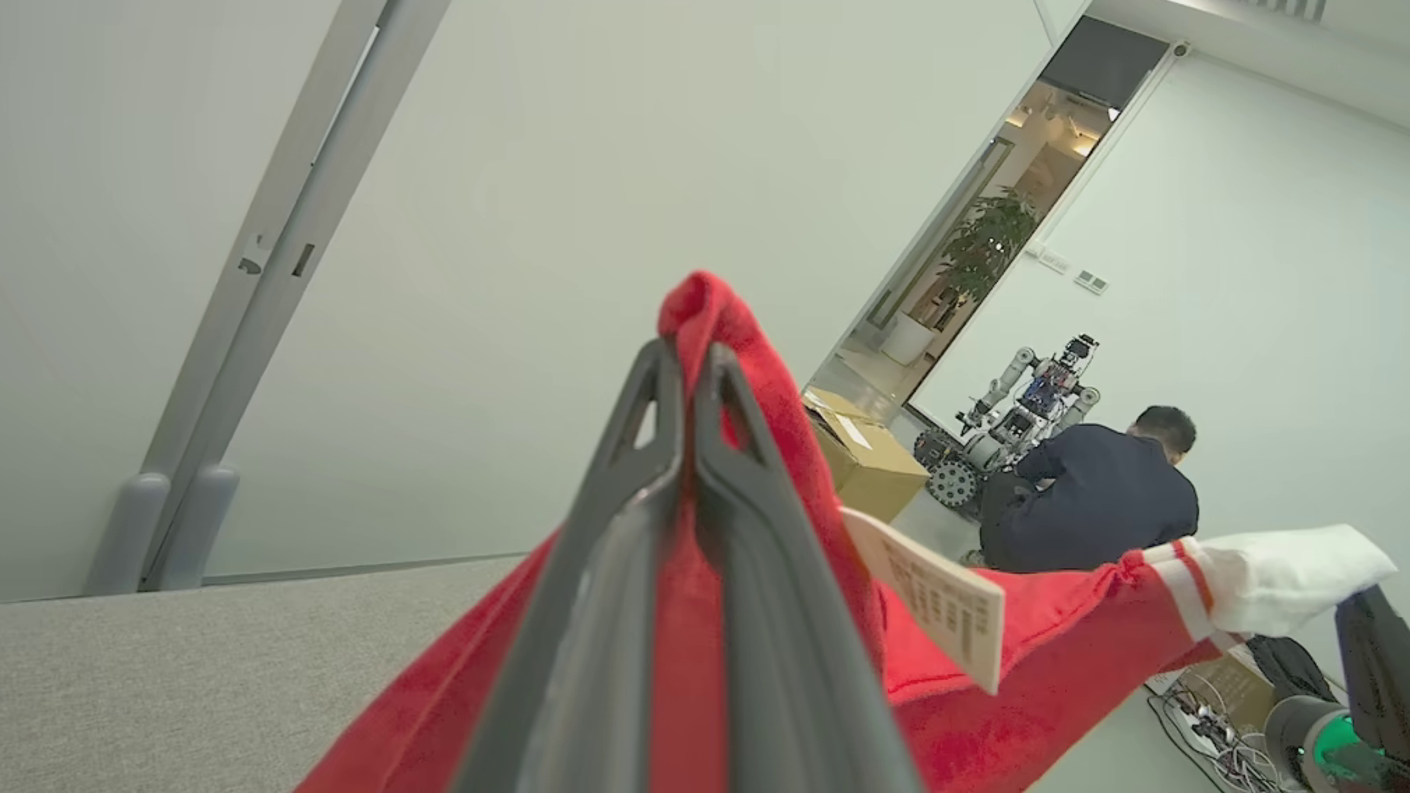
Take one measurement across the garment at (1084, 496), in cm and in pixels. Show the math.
True size ≈ 62.2 cm
Edge pixels: (983, 531), (1173, 466)
Size in the image = √((1173 − 983)² + (531 − 466)²) = 201 px
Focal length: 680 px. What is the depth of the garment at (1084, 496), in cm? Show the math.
Distance = focal length × true size / size in the image = 680 × 62.2 / 201 = 210.4 cm
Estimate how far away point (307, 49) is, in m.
0.523
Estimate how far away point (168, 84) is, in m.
0.478
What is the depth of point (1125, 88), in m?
3.557
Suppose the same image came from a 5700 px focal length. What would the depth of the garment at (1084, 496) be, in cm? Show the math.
Distance = focal length × true size / size in the image = 5700 × 62.2 / 201 = 1763.9 cm
